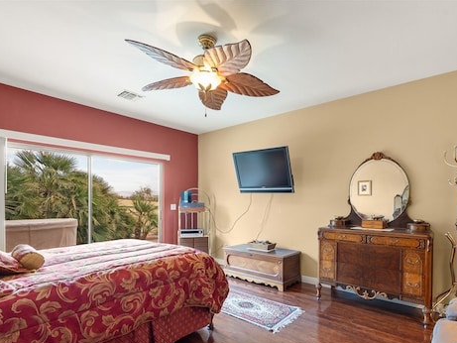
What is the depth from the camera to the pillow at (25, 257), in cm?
189.5
